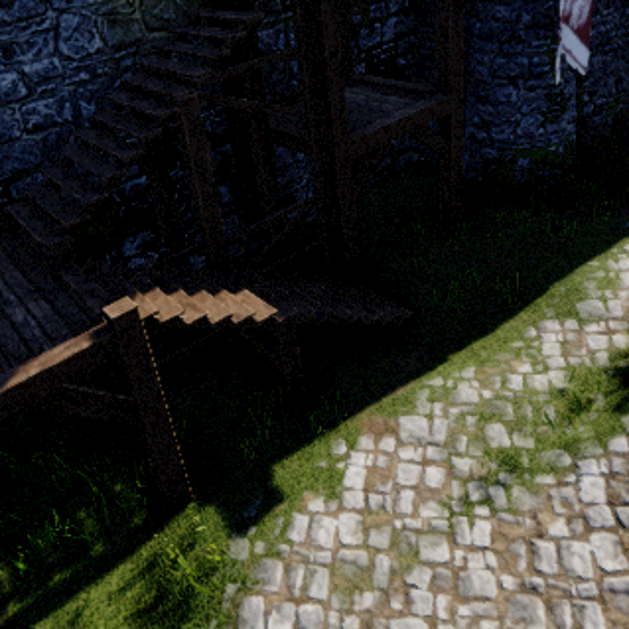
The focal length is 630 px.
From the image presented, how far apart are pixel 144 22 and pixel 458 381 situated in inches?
326

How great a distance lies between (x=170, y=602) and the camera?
7.87m

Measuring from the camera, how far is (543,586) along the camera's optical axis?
7588mm

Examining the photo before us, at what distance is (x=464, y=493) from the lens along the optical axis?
8538 mm

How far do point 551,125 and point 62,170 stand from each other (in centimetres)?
1036

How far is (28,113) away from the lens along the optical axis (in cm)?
1012

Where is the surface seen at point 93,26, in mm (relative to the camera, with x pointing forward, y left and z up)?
(10198, 3923, 5119)

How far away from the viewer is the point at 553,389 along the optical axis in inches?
385

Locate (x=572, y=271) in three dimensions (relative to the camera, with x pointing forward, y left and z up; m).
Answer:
(11.92, -4.57, 0.89)

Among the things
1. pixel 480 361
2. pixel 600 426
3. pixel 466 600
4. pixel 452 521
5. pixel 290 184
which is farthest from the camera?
pixel 290 184

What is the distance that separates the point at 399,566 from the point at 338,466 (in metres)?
1.49

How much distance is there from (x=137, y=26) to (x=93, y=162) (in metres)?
3.79

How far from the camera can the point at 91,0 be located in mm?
9984

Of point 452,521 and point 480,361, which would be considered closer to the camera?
point 452,521

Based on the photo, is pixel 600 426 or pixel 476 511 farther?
pixel 600 426

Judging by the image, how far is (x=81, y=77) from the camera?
10.5 meters

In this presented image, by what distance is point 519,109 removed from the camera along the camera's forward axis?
1363 cm

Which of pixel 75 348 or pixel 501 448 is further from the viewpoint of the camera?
pixel 501 448

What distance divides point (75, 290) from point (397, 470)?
4763mm

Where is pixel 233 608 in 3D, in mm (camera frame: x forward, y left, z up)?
(7676, 963, -3209)

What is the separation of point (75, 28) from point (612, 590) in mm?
10858

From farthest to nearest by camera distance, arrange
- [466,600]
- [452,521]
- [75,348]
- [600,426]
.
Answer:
1. [600,426]
2. [452,521]
3. [466,600]
4. [75,348]

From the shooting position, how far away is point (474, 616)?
7.45 m
